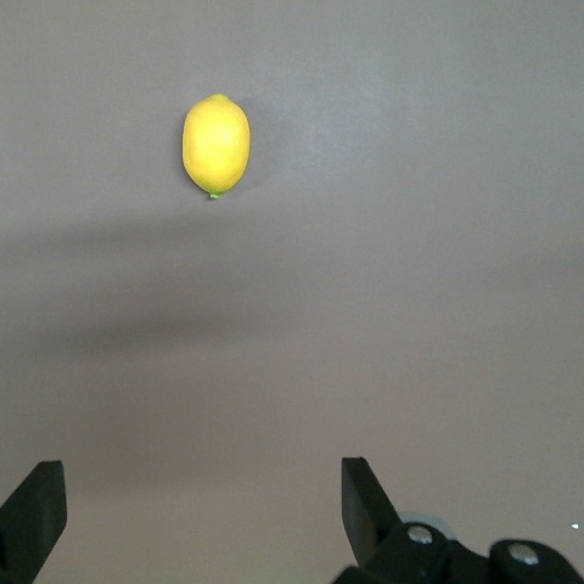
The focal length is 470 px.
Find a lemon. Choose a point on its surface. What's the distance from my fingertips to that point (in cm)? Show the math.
Where the fingertips would meet: pixel (204, 465), depth ≈ 16.4 cm
Lemon: pixel (217, 136), depth ≈ 40.9 cm
Ahead = object depth − fingertip depth = 40.9 − 16.4 = 24.5 cm
Right of the fingertips ≈ -0.5 cm
Down from the fingertips ≈ -19.6 cm
Total distance = √(ahead² + right² + down²) = √(24.5² + (-0.5)² + (-19.6)²) = 31.4 cm
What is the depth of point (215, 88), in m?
0.458
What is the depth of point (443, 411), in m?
0.547
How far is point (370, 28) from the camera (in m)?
0.446
